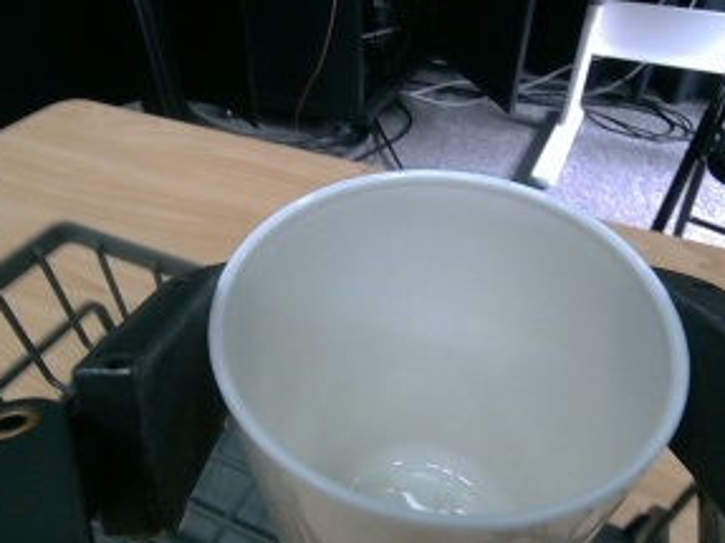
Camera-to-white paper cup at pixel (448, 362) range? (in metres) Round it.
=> Estimated at 0.13 meters.
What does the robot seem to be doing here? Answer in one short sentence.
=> It seems to be gripping a white cup over or near a dark wire rack on a table.
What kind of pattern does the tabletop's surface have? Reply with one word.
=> Woodgrain
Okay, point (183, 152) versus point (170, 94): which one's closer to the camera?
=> Point (183, 152) is closer.
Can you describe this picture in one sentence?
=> A close-up view looks down into a white cup held between black gripper jaws, with a dark wire rack and a light wooden table below and cables on a grey floor behind.
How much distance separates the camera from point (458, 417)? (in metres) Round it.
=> About 0.14 meters from the camera.
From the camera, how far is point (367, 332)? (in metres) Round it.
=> Point (367, 332) sits about 0.12 meters away.
